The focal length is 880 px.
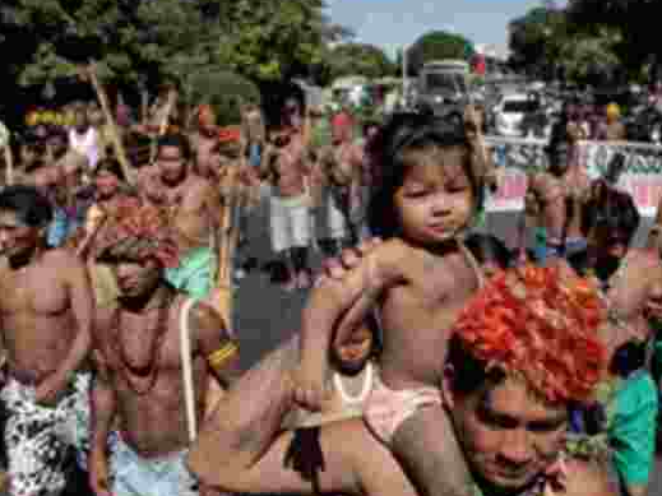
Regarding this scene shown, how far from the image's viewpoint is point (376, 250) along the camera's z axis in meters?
2.85

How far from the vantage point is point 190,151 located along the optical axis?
9.18 m

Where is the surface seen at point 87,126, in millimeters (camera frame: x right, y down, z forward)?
(-3668, -1830, 13784)

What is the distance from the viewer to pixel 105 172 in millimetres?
8283

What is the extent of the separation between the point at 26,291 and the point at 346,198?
862cm

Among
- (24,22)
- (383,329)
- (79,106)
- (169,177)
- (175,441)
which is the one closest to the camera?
(383,329)

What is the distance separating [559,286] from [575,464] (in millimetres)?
486

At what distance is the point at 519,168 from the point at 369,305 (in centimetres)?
1730

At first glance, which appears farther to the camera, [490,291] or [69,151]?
[69,151]

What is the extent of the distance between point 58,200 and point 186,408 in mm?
7099

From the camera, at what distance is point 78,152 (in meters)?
12.1

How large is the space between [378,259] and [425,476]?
1.20m

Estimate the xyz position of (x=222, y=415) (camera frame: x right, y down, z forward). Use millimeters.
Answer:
(-227, 354, 1882)

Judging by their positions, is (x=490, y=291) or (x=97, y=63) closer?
(x=490, y=291)

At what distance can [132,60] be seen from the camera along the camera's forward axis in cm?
3877

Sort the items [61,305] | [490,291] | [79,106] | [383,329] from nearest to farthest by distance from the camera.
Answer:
[490,291], [383,329], [61,305], [79,106]

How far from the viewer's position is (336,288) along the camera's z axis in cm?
275

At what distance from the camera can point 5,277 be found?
185 inches

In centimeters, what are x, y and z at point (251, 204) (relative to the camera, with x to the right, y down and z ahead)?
(-158, -87, 1805)

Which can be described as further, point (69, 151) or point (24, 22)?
point (24, 22)

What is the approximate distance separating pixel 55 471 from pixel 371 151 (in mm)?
2669

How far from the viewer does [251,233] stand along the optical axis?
56.3ft

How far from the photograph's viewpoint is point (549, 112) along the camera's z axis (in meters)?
34.9
